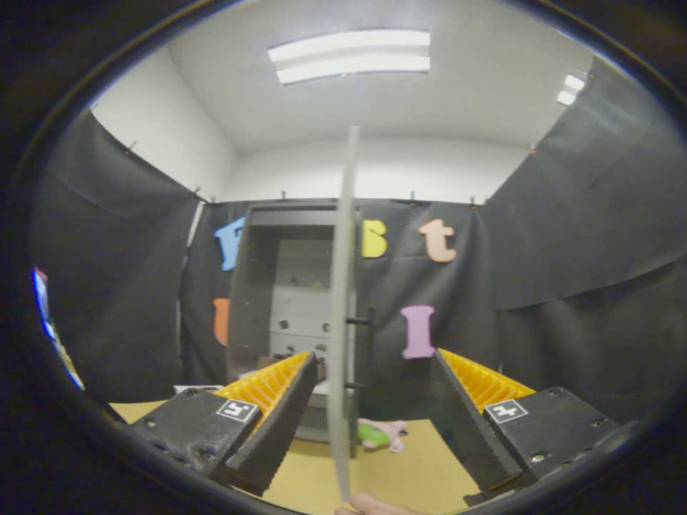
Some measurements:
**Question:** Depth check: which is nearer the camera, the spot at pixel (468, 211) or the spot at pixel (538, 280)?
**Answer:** the spot at pixel (538, 280)

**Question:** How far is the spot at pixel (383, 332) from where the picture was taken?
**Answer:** 97.7 cm

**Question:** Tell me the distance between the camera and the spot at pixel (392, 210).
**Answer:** 118.1 cm

